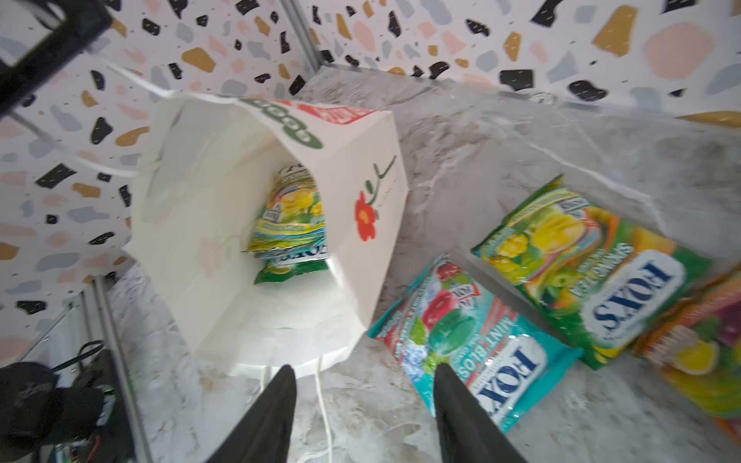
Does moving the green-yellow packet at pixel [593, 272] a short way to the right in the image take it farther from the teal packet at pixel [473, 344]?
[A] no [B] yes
B
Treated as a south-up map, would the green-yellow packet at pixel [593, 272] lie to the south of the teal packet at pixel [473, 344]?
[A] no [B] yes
B
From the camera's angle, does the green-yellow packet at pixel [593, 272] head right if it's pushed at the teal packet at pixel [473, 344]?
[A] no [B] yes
A
